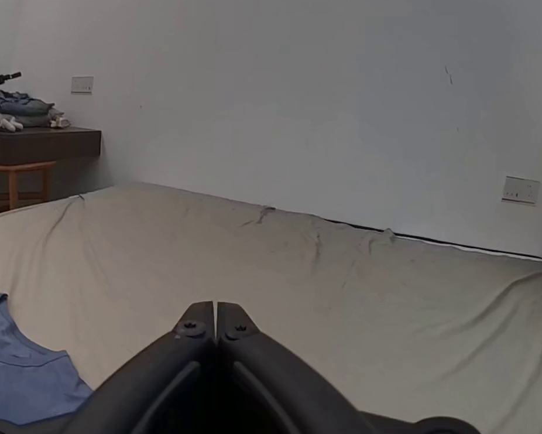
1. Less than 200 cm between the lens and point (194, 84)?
Yes.
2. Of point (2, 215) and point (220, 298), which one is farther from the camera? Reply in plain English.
Of point (220, 298) and point (2, 215), the camera is farther from point (2, 215).
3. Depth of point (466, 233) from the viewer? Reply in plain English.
The camera sees point (466, 233) at a depth of 124.3 cm.
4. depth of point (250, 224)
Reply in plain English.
Relative to the camera, point (250, 224) sits at a depth of 117.4 cm.
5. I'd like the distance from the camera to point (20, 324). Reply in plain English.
From the lens, point (20, 324) is about 43.7 cm away.
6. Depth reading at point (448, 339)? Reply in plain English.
The distance from the camera to point (448, 339) is 60.9 cm.
